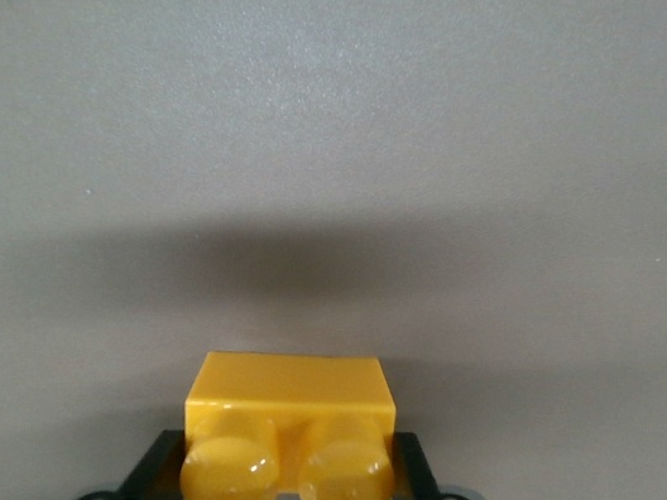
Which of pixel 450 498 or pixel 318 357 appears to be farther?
pixel 318 357

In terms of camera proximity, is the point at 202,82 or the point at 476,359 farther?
the point at 476,359

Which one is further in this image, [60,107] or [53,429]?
[53,429]

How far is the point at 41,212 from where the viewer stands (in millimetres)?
157

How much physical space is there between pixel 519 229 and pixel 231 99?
4.19 inches

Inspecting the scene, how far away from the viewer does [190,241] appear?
0.163 meters

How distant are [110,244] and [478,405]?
0.474 ft

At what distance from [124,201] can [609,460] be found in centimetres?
20.7

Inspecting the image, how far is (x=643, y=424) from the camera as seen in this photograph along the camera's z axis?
0.191 metres

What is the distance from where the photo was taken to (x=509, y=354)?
181 millimetres

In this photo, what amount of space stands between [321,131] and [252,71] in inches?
1.13

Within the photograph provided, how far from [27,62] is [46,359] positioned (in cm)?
9.8

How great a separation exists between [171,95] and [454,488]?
0.177 meters

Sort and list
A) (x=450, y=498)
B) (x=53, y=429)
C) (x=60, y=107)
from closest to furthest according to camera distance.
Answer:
1. (x=450, y=498)
2. (x=60, y=107)
3. (x=53, y=429)

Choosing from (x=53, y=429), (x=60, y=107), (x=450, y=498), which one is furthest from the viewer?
(x=53, y=429)

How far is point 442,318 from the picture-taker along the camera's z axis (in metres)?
0.176

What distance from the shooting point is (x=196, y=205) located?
161mm

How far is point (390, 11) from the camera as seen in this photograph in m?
0.155

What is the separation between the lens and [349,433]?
0.139 m

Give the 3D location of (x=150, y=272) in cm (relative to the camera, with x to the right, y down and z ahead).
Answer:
(-6.2, 0.8, 16.4)

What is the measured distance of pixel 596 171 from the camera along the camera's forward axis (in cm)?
17.0

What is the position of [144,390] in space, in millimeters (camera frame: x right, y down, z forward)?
(-68, 51, 172)

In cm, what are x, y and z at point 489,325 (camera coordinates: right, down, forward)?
(5.6, 2.7, 17.8)
